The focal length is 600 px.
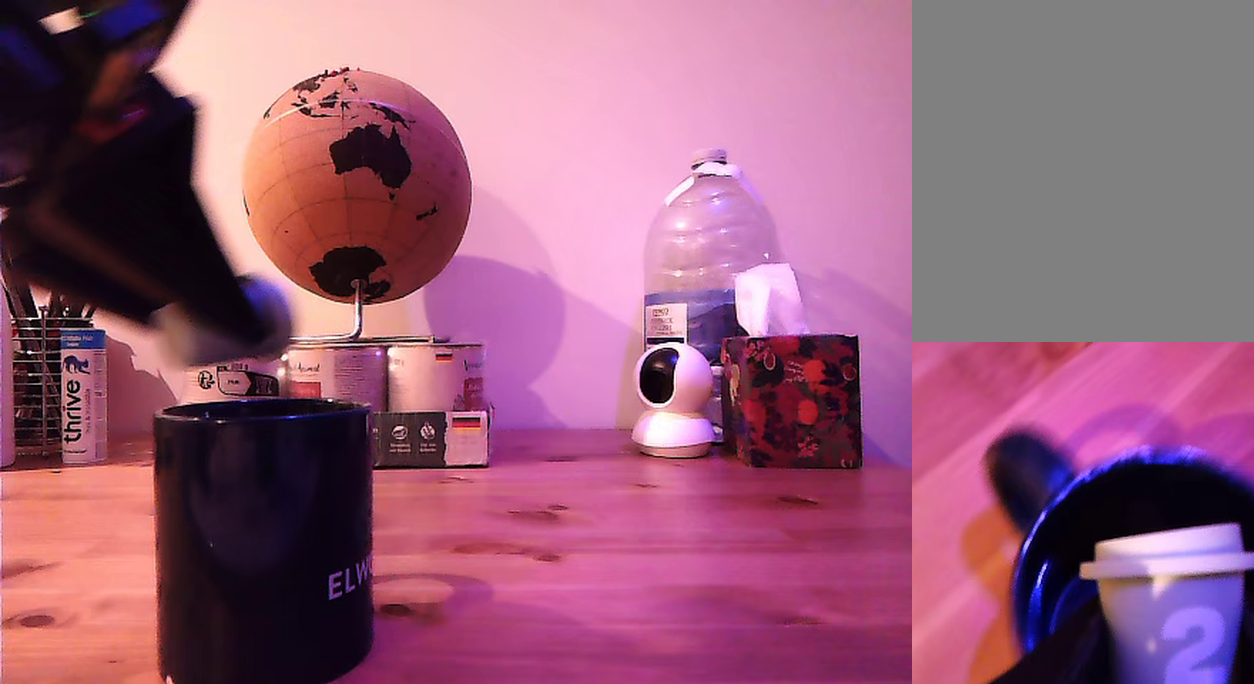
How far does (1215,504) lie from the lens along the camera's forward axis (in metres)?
0.184

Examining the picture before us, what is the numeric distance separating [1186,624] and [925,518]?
7.05 inches

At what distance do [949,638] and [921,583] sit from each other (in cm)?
2.5

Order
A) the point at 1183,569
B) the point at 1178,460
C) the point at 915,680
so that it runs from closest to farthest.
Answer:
1. the point at 1183,569
2. the point at 1178,460
3. the point at 915,680

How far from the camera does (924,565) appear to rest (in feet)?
0.830

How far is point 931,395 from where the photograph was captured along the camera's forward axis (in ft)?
0.909

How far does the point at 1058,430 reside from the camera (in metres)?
0.276

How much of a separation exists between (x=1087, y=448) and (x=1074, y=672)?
18.3 cm

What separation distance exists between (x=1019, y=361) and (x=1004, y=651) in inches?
5.27

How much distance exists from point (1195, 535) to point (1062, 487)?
2.78 inches

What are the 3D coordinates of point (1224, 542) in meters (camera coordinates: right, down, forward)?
(0.025, 0.005, 0.106)

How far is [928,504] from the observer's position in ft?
0.856

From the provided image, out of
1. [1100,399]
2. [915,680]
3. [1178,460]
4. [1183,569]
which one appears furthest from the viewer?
[1100,399]

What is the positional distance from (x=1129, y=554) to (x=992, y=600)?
0.154 metres

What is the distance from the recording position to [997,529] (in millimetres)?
259

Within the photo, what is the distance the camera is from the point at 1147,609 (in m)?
0.102

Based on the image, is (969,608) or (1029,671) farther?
(969,608)

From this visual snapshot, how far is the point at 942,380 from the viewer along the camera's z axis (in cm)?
28.0

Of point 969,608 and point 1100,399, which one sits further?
point 1100,399

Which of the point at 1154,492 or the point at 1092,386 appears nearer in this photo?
the point at 1154,492

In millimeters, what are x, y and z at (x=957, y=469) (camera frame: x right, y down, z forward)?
(-54, -19, 267)

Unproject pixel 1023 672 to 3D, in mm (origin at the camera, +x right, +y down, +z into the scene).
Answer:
(-9, 25, 99)

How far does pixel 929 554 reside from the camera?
10.02 inches
